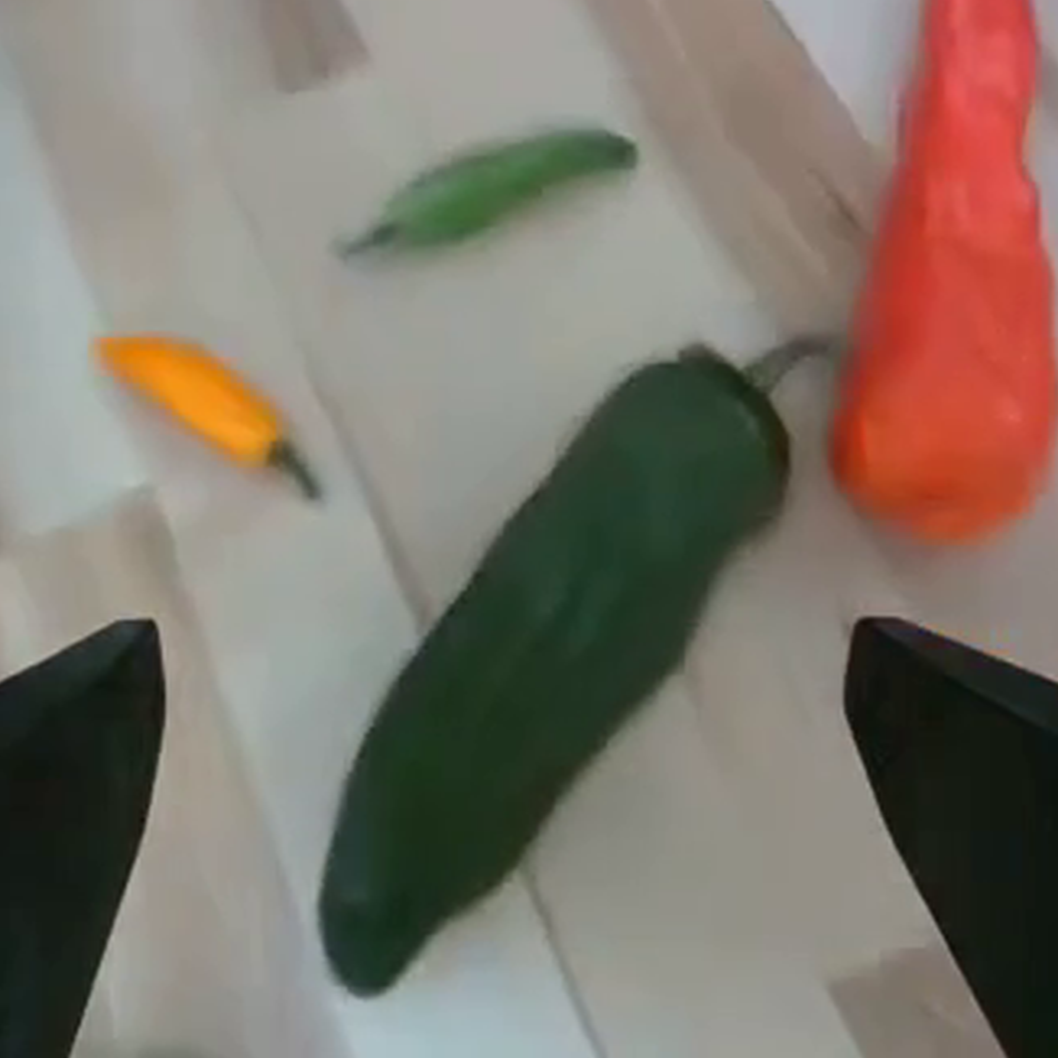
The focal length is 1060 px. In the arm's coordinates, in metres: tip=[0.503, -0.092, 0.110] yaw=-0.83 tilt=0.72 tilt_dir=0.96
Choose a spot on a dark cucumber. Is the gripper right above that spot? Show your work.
Dark cucumber: pixel (546, 660)
Going straight down, the gripper lands at: (558, 754)
Offset right in the image ≈ -0.001 m
Offset up in the image ≈ 0.016 m
Image right, in the arm's axes = (cos(yaw), sin(yaw)) = (cos(-0.83), sin(-0.83)) = (0.675, -0.738)
Image up, in the arm's axes = (-sin(yaw), cos(yaw)) = (0.738, 0.675)
Move = offset right × image right + offset up × image up = -0.001 × (0.675, -0.738) + 0.016 × (0.738, 0.675) = (0.011, 0.012) m
Goal = tip + move = (0.503, -0.092) + (0.011, 0.012) = (0.514, -0.080) m
Length of the move = √(0.011² + 0.012²) = 0.016 m
Lined up (within 0.02 m)? 0.016 < 0.02, so yes
